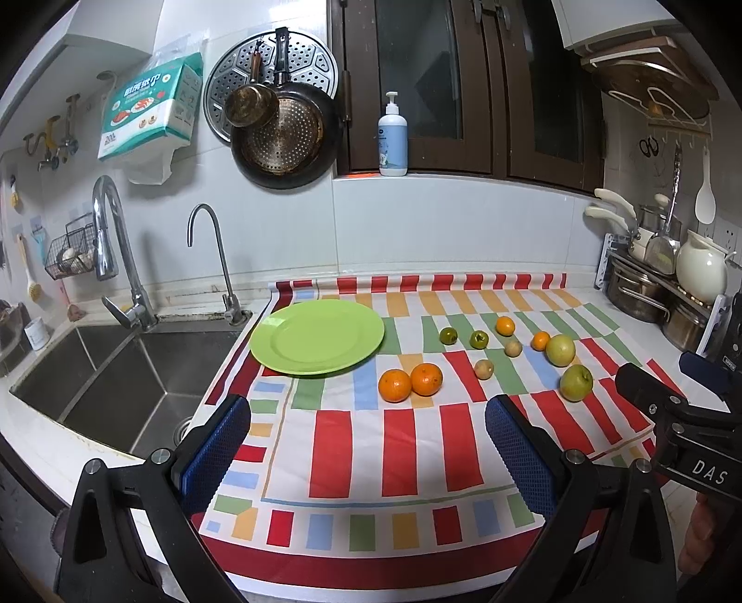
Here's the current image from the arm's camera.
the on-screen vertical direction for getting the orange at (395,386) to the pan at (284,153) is up
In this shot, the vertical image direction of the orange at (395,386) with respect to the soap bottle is down.
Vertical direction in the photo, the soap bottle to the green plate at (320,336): down.
